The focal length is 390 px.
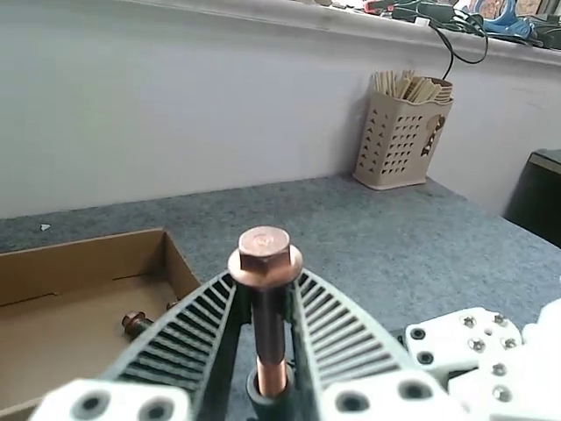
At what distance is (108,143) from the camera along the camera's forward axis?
47.1 centimetres

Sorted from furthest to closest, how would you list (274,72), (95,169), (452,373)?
(274,72) > (95,169) > (452,373)

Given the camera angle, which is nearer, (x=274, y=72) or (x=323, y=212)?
(x=274, y=72)

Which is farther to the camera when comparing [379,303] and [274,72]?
[274,72]

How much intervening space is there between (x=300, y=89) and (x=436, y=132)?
0.257 m

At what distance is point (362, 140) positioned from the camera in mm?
680

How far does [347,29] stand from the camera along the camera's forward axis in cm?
55.6

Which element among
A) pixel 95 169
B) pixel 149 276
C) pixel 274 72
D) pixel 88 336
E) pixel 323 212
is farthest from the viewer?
pixel 323 212

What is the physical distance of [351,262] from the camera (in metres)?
0.484

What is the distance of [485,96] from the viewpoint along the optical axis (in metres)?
0.813

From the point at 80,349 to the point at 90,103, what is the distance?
0.869 feet

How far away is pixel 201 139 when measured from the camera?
53.5 centimetres

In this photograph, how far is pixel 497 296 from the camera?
47.2cm

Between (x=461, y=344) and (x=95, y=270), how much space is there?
1.083 ft

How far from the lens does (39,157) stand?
437 millimetres

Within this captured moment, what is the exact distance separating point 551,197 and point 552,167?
136 mm

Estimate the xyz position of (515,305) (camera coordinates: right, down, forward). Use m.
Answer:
(0.274, 0.111, 0.462)

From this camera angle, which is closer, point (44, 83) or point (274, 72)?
point (44, 83)

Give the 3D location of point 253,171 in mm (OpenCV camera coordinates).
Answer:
(-40, -60, 609)

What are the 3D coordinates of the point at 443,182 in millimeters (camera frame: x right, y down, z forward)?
(370, -62, 895)

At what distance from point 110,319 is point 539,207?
1195mm

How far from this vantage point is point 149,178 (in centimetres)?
52.1

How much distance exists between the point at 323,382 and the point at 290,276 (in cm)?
3.4
